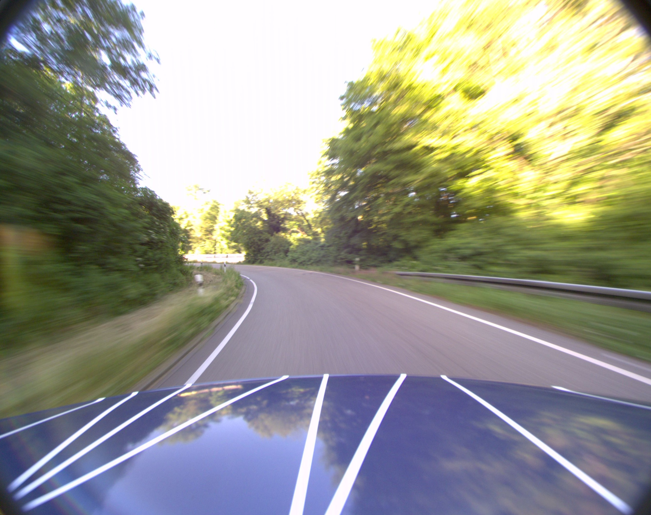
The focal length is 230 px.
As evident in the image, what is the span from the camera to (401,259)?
13.5 meters

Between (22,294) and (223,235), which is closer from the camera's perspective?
(22,294)

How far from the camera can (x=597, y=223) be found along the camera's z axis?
22.6 feet

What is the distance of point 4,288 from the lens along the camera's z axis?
5.15 m

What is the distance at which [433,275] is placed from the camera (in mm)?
9599

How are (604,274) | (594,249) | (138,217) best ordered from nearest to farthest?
1. (604,274)
2. (594,249)
3. (138,217)

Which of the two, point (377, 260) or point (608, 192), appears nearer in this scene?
point (608, 192)

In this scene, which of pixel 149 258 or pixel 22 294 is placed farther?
pixel 149 258

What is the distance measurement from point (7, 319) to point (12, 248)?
1.70 metres

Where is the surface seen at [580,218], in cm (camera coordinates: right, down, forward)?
(978, -159, 883)

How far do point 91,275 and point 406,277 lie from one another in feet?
36.3

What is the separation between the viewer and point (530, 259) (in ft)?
22.4

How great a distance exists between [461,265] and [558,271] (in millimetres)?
2901

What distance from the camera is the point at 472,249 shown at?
788 cm

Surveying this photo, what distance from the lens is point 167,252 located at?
539 inches

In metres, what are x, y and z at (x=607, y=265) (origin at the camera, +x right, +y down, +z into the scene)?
(7.20, 0.15, 5.87)

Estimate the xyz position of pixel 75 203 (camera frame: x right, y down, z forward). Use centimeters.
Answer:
(-737, -164, 670)

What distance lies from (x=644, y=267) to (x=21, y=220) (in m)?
15.4

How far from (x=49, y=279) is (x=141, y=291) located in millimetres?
3501

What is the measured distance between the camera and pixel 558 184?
8.28 meters

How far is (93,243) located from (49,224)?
5.80ft

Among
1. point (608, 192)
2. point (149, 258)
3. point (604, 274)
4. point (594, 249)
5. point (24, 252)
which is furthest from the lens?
point (149, 258)

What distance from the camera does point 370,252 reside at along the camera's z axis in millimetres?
16077
